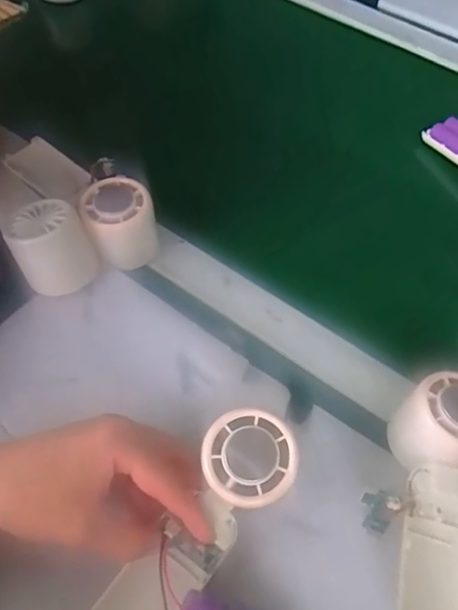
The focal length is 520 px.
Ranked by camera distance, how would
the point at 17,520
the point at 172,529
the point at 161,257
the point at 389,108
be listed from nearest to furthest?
1. the point at 17,520
2. the point at 172,529
3. the point at 161,257
4. the point at 389,108

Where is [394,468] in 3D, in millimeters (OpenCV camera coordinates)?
(112, 111, 346)

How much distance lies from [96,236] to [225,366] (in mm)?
146

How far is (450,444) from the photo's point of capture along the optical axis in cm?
31.1

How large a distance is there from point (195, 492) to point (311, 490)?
81mm

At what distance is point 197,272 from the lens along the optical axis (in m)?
0.444

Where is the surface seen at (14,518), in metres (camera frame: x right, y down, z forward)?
(-0.112, 0.112, 0.270)

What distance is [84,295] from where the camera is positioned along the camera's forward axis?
41.3 centimetres

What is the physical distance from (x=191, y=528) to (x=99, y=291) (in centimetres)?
20.1

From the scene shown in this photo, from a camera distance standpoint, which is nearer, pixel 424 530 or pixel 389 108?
pixel 424 530

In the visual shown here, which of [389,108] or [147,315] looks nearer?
[147,315]

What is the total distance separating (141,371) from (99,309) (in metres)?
0.063

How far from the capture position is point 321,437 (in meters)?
0.357

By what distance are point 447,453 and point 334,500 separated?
0.078m

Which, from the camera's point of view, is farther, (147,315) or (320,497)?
(147,315)

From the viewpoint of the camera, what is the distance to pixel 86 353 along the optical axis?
15.25 inches

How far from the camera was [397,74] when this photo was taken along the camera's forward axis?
657 mm

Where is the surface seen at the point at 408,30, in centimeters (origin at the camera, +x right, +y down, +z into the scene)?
(21.7, -33.0, 64.0)

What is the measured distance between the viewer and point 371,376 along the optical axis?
400mm

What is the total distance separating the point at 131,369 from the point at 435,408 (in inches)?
8.27

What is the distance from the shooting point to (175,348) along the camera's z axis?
0.389 meters

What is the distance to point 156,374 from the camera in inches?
14.94

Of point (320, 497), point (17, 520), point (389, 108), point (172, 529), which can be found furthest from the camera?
point (389, 108)
